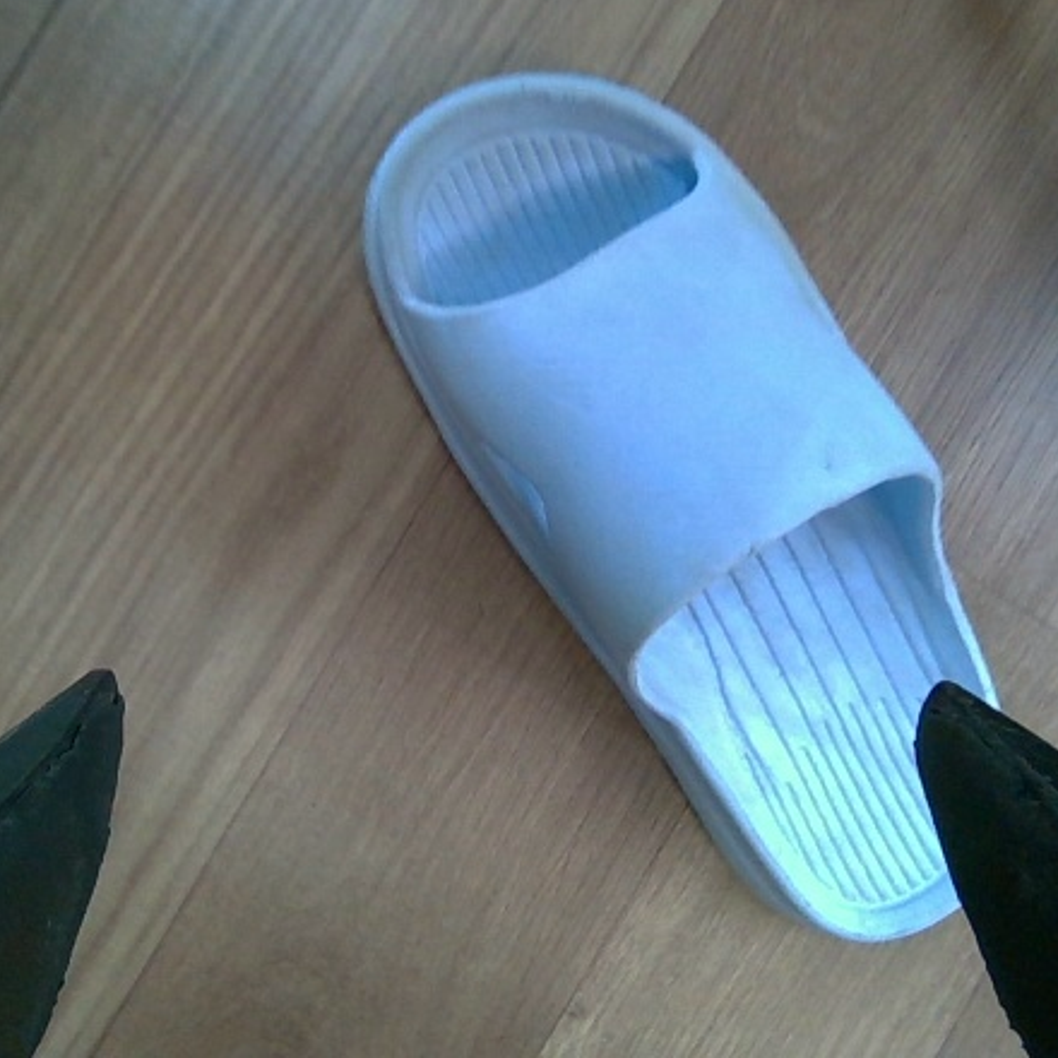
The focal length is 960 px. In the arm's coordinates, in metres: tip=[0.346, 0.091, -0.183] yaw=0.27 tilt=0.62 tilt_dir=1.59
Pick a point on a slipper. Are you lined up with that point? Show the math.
Slipper: pixel (650, 431)
Going straight down, the gripper lands at: (371, 619)
Offset right in the picture ≈ 0.048 m
Offset up in the picture ≈ 0.042 m
Picture right, in the arm's axes = (cos(yaw), sin(yaw)) = (cos(0.27), sin(0.27)) = (0.964, 0.267)
Picture up, in the arm's axes = (-sin(yaw), cos(yaw)) = (-0.267, 0.964)
Move = offset right × picture right + offset up × picture up = 0.048 × (0.964, 0.267) + 0.042 × (-0.267, 0.964) = (0.035, 0.053) m
Goal = tip + move = (0.346, 0.091) + (0.035, 0.053) = (0.381, 0.144) m
Length of the move = √(0.035² + 0.053²) = 0.064 m
Lined up (within 0.02 m)? 0.064 ≥ 0.02, so no
